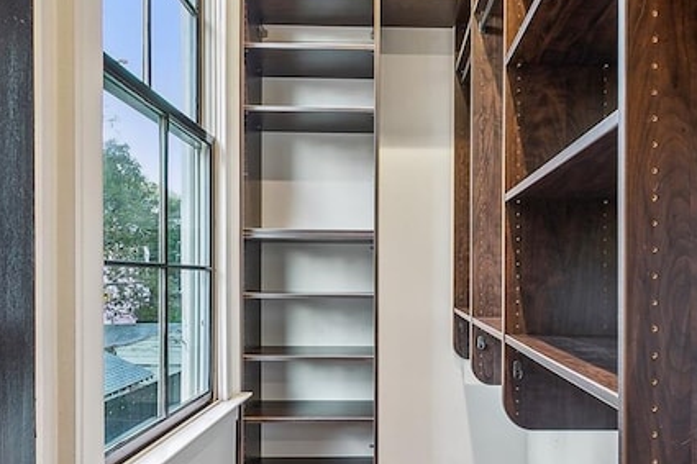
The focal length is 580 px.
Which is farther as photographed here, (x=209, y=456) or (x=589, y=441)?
(x=209, y=456)

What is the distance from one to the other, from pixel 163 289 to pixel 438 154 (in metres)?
1.46

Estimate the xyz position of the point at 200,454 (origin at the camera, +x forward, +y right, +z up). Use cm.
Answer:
(193, -48, -74)

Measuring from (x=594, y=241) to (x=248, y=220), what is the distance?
1.61 m

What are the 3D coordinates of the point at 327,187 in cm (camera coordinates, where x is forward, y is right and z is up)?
(279, -9, 20)

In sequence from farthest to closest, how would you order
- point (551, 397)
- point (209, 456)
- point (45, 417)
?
point (209, 456), point (551, 397), point (45, 417)

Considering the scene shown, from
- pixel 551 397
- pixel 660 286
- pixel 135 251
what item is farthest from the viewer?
pixel 135 251

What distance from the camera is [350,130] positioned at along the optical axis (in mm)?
2759

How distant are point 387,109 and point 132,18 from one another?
1.34m

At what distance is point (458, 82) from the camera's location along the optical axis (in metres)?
2.61

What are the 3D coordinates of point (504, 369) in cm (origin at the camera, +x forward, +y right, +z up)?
(136, 38, -34)

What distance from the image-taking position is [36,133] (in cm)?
114

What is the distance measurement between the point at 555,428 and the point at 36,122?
1287 millimetres

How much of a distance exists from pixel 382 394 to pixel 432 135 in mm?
1249

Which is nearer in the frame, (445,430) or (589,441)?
(589,441)

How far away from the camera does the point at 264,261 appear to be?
278cm

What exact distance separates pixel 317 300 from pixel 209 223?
0.70 metres

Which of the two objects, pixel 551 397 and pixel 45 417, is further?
pixel 551 397

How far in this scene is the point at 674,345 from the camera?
67 cm

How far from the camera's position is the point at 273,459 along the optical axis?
2.67 m

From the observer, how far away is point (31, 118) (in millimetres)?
1117

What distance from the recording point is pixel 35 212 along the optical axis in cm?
112

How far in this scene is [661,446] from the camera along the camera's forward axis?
0.66 metres
